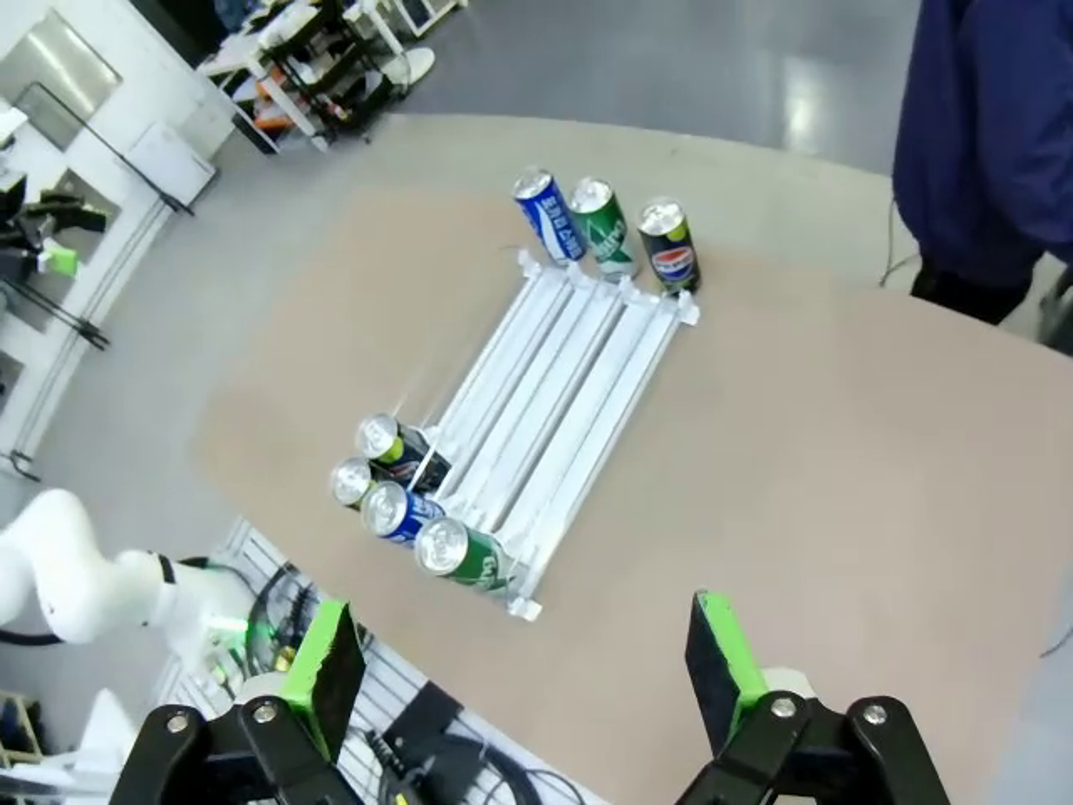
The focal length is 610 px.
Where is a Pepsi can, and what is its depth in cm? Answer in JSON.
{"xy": [539, 197], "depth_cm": 66.2}
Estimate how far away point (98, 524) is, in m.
2.475
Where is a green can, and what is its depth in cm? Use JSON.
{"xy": [601, 222], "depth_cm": 62.9}
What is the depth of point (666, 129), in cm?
202.3
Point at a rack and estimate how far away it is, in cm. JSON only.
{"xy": [527, 431], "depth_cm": 68.0}
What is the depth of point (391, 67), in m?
2.876
